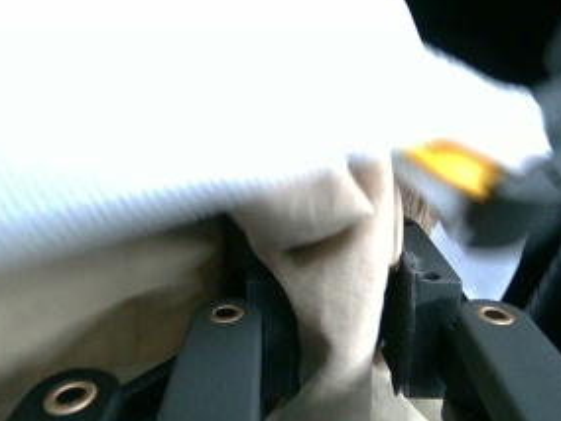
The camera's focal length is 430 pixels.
- If you measured straight from the beige cloth @ (333,240) to the point at (290,268) with a ruler, what would you get? No need to be exact. Reply in plain English.
- The 3D distance between the beige cloth @ (333,240) and the point at (290,268) comes to 0.01 m.
- Measure the straight-line distance from the point at (495,203) to the point at (245,333). No need to be exact. Reply in plain English.
- A string stretched from the point at (495,203) to the point at (245,333) would measure 0.08 m.
- Camera distance of the point at (540,183)? No need to be exact. Reply in plain English.
- The estimated depth of the point at (540,183) from the camera is 0.11 m.
- Does the point at (495,203) or the point at (215,313) sit farther from the camera? Reply in plain English.
- Out of the point at (495,203) and the point at (215,313), the one further from the camera is the point at (495,203).
- How far is the beige cloth @ (333,240) from me, looking through this camera? No need to be exact. Reply in plain English.
- The range from the camera to the beige cloth @ (333,240) is 0.08 m.
- How distant is the point at (445,311) from the point at (540,183)? No need to be exact. Reply in plain English.
- As the crow flies, the point at (540,183) to the point at (445,311) is 0.06 m.
- In the actual world, the point at (347,237) is how far from the point at (215,313)? No need to be exact. Reply in plain English.
- Between the point at (347,237) and the point at (215,313), the distance is 0.03 m.
